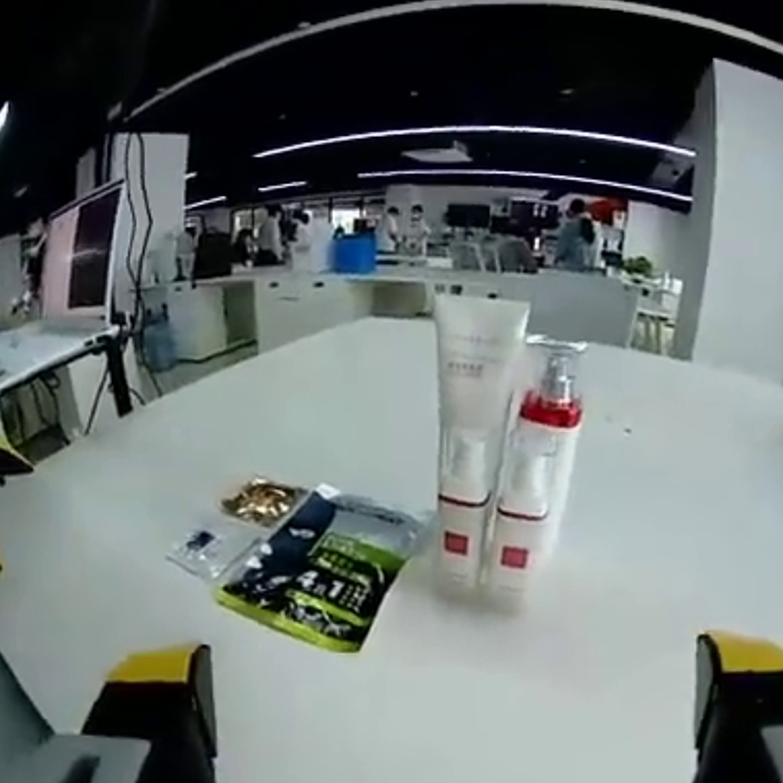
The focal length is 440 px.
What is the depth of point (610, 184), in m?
4.738
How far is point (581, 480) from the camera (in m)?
0.437
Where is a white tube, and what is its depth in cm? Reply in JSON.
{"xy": [474, 439], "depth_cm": 24.0}
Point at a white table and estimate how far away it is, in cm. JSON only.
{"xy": [726, 558], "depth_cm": 32.2}
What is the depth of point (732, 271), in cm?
200.9
